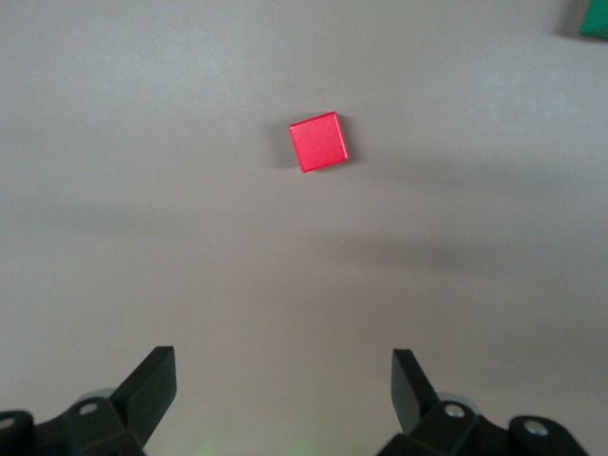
1. To wedge a folded napkin into the gap between the green cube at pixel [594, 19] and the red cube at pixel [318, 142], which side of the red cube at pixel [318, 142] should it go against, from the camera's view: left or right?
right
2. If a hook dragged the green cube at pixel [594, 19] horizontally until it lined up with the picture's centre, would it move left or right?
left
3. Suppose a haze effect is added that grows stronger toward the bottom of the picture; which of the red cube at pixel [318, 142] or the green cube at pixel [594, 19] looks hazier?
the red cube
